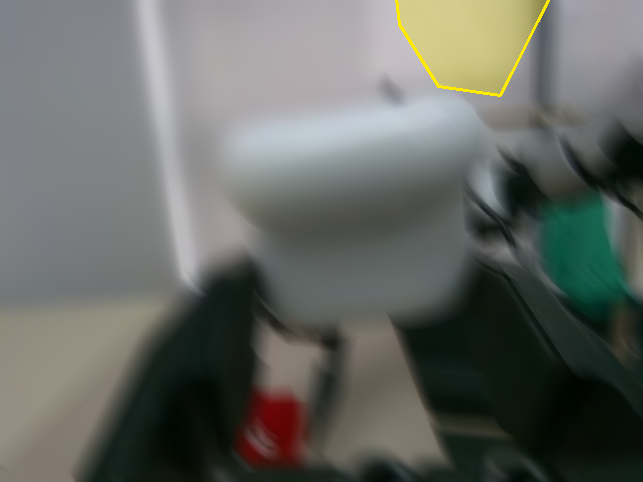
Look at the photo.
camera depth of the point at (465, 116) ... 7 centimetres.
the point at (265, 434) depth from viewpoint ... 33 centimetres.
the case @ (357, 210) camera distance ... 8 centimetres.
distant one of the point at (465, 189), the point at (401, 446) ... The point at (401, 446).
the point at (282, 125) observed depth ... 8 centimetres.
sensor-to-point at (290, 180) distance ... 7 centimetres.
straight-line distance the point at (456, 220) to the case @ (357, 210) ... 2 centimetres.
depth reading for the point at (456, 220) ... 8 centimetres.
